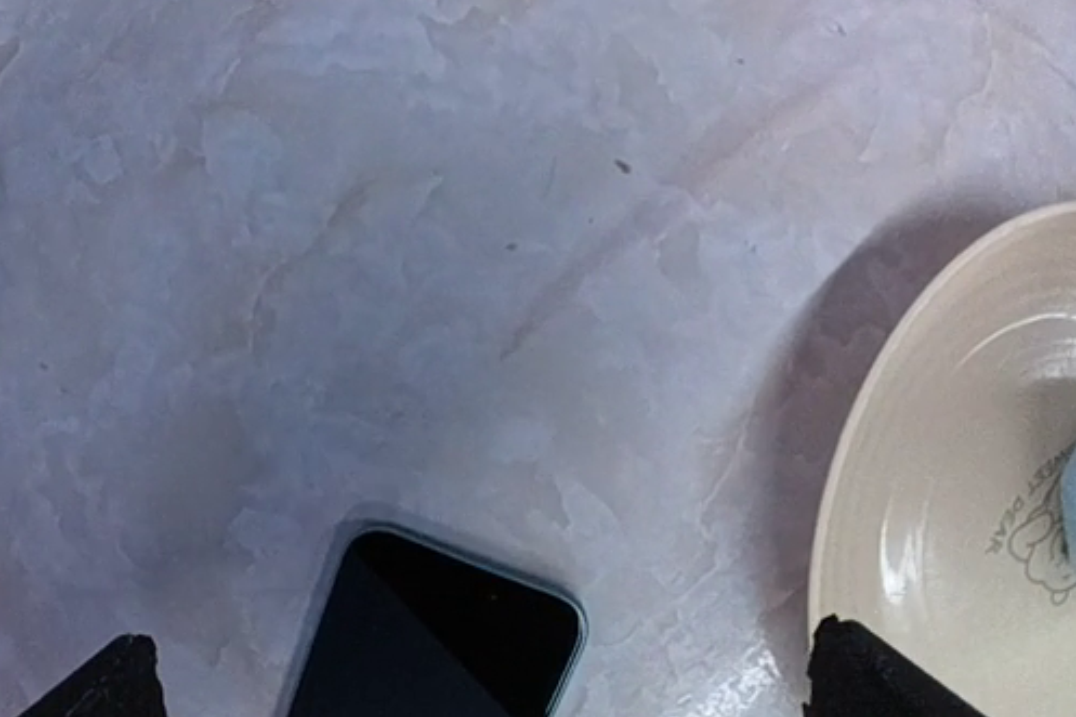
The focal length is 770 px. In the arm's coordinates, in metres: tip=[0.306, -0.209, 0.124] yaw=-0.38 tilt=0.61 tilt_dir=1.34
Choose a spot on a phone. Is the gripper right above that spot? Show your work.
Phone: pixel (442, 657)
Spot straight below the gripper: (527, 545)
Gap right in the image ≈ -0.023 m
Gap up in the image ≈ -0.031 m
Image right, in the arm's axes = (cos(yaw), sin(yaw)) = (cos(-0.38), sin(-0.38)) = (0.929, -0.371)
Image up, in the arm's axes = (-sin(yaw), cos(yaw)) = (0.371, 0.929)
Move = gap right × image right + gap up × image up = -0.023 × (0.929, -0.371) + (-0.031) × (0.371, 0.929) = (-0.033, -0.020) m
Target = tip + move = (0.306, -0.209) + (-0.033, -0.020) = (0.273, -0.229) m
Distance to move = √((-0.033)² + (-0.020)²) = 0.039 m
Lined up (within 0.02 m)? 0.039 ≥ 0.02, so no
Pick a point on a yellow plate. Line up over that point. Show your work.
Yellow plate: pixel (938, 549)
Spot straight below the gripper: (527, 545)
Gap right in the image ≈ 0.123 m
Gap up in the image ≈ -0.010 m
Image right, in the arm's axes = (cos(yaw), sin(yaw)) = (cos(-0.38), sin(-0.38)) = (0.929, -0.371)
Image up, in the arm's axes = (-sin(yaw), cos(yaw)) = (0.371, 0.929)
Move = gap right × image right + gap up × image up = 0.123 × (0.929, -0.371) + (-0.010) × (0.371, 0.929) = (0.111, -0.055) m
Target = tip + move = (0.306, -0.209) + (0.111, -0.055) = (0.417, -0.264) m
Distance to move = √(0.111² + (-0.055)²) = 0.124 m
Lined up before moving (within 0.02 m)? 0.124 ≥ 0.02, so no
